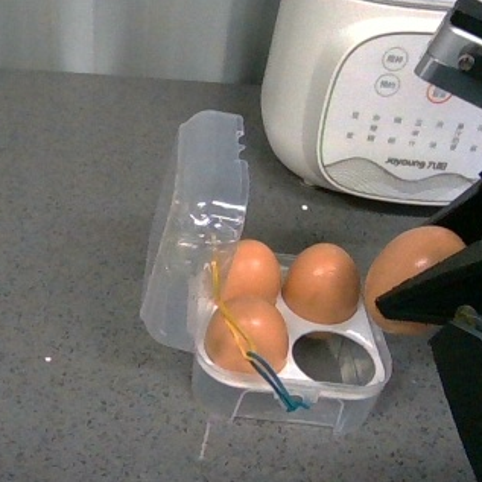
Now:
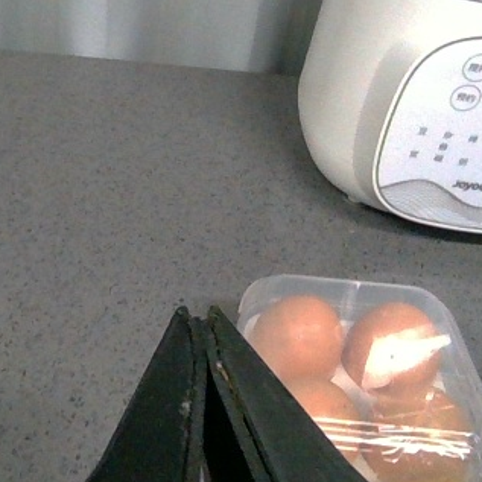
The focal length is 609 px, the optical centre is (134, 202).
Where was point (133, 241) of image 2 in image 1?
[114, 217]
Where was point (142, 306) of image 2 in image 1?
[120, 265]
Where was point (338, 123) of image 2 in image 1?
[288, 114]
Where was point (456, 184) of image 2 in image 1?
[388, 161]
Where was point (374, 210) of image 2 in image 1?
[325, 190]
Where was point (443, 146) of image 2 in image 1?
[373, 127]
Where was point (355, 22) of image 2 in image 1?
[297, 27]
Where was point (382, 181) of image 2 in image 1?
[325, 160]
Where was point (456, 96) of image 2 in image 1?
[380, 84]
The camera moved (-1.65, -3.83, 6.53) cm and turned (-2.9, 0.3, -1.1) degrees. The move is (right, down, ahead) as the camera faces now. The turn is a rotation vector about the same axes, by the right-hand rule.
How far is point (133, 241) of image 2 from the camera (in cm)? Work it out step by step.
Same point in image 1: (114, 217)
Lens distortion: small
With the camera's turn undone = (114, 217) rotated by (2.9, -0.3, 1.1) degrees = (111, 186)
Parallax in y = 186 − 241 = -55 px
Pixels from centre = 186 − 202 = -16 px
Depth = (focal length × move down − pixels from centre × move ahead) / parallax = (609 × (-3.83) − (-16) × 6.53) / (-55) = (-2332.47 − (-104.48)) / (-55) = -2227.99 / (-55) = 40.5 cm
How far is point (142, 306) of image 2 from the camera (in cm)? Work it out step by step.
Same point in image 1: (120, 265)
Lens distortion: small
With the camera's turn undone = (120, 265) rotated by (2.9, -0.3, 1.1) degrees = (116, 234)
Parallax in y = 234 − 306 = -72 px
Pixels from centre = 234 − 202 = 32 px
Depth = (focal length × move down − pixels from centre × move ahead) / parallax = (609 × (-3.83) − 32 × 6.53) / (-72) = (-2332.47 − 208.96) / (-72) = -2541.43 / (-72) = 35.3 cm
